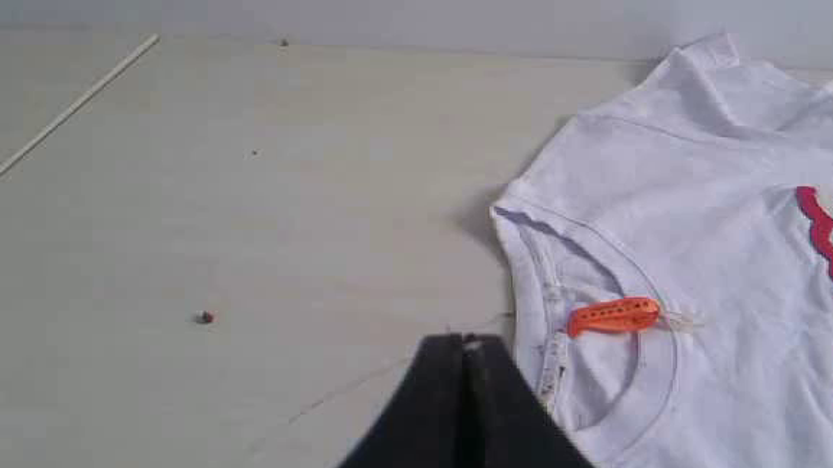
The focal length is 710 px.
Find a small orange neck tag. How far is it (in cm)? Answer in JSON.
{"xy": [614, 314], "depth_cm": 36.9}
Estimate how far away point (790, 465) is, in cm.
30.6
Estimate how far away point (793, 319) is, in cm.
38.0
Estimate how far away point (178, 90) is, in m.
0.606
